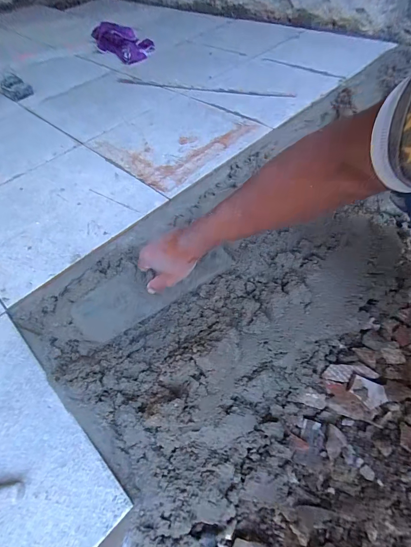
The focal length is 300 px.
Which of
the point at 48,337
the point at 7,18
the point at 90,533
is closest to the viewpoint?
the point at 90,533

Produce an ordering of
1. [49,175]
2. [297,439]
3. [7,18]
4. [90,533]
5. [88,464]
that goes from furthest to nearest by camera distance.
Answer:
[7,18], [49,175], [297,439], [88,464], [90,533]

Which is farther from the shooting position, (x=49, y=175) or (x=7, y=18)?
(x=7, y=18)

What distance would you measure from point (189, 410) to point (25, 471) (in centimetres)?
22.5

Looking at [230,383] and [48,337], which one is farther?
[48,337]

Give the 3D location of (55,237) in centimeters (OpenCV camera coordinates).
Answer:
(-33.2, -8.0, 65.5)

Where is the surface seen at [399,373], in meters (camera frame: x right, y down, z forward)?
(0.327, 0.169, 0.497)

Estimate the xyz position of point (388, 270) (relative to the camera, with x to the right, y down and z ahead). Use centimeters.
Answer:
(34.2, -0.6, 55.3)

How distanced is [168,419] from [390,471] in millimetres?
331

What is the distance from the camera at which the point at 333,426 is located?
1.474ft

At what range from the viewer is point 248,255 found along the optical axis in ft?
1.951

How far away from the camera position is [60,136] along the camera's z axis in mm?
941

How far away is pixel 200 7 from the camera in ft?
5.394

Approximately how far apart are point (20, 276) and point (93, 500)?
42.5 cm

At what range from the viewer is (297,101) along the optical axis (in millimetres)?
920

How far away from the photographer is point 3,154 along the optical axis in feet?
2.939

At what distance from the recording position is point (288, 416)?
45.9 centimetres

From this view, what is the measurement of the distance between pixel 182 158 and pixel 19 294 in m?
0.509

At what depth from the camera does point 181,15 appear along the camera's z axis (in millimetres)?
1547

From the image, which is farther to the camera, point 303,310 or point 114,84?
point 114,84

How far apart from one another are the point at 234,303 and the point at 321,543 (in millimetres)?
342

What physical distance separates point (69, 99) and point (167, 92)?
1.294ft

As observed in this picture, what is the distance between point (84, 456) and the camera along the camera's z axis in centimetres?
39.4
